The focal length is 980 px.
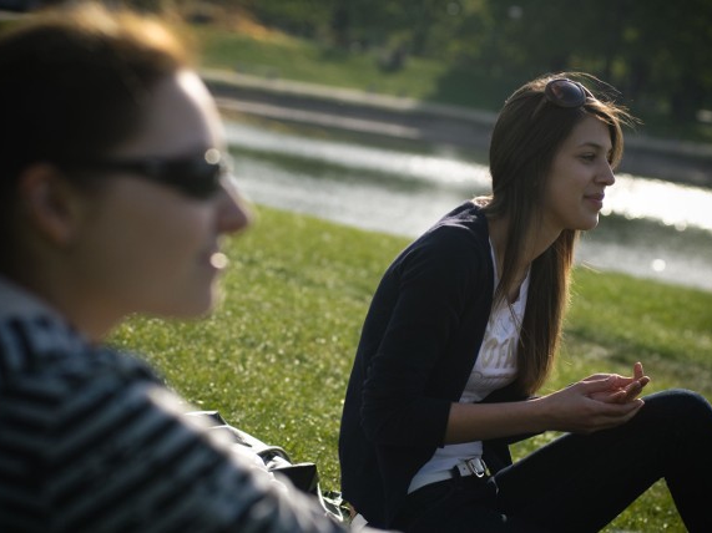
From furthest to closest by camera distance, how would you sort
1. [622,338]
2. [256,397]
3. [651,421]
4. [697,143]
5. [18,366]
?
[697,143] → [622,338] → [256,397] → [651,421] → [18,366]

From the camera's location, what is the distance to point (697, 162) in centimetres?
3722

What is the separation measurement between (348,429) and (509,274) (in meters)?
0.69

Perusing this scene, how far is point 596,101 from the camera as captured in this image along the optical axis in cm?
330

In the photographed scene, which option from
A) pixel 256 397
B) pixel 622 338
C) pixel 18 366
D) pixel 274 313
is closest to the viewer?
pixel 18 366

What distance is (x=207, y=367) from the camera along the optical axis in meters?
5.47

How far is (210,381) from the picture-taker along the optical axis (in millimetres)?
5238

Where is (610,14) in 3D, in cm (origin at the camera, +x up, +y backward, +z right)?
(1247, -4838, 1256)

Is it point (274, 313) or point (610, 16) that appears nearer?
point (274, 313)

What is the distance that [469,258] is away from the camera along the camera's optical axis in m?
2.86

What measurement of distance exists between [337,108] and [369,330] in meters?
34.5

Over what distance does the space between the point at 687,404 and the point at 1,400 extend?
2360 mm

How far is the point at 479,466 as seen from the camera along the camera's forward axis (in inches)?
119

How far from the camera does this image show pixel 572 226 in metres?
3.33

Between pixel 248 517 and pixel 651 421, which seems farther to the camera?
pixel 651 421

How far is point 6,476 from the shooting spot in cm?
115

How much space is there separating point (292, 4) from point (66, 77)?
2358 inches

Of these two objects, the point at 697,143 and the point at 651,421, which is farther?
the point at 697,143

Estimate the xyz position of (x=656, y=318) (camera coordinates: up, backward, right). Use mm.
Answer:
(-582, -11023, 3382)

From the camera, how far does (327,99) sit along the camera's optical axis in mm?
37075

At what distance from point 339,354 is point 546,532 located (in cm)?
363

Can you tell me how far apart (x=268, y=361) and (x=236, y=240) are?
404 centimetres

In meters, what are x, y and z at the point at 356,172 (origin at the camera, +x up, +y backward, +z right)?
(2.28, -23.81, 0.00)
